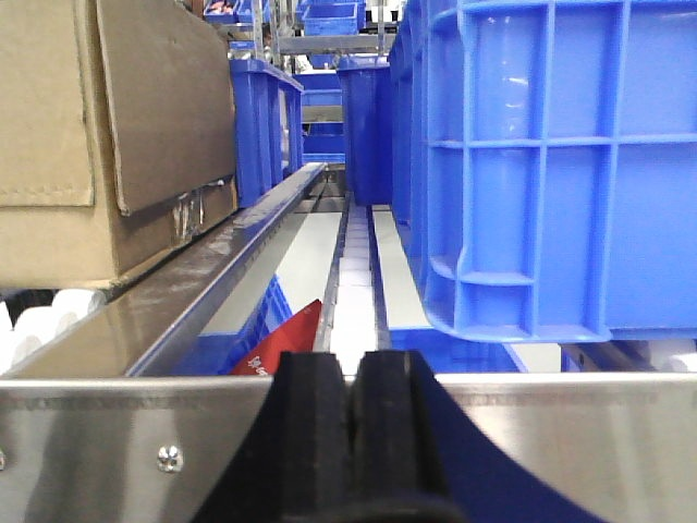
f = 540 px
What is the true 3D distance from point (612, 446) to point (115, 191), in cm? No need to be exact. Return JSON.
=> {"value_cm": 29}
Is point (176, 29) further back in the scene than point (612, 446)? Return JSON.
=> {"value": true}
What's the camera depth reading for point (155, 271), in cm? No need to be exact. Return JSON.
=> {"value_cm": 36}
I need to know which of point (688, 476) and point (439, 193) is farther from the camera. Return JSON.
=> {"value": "point (439, 193)"}
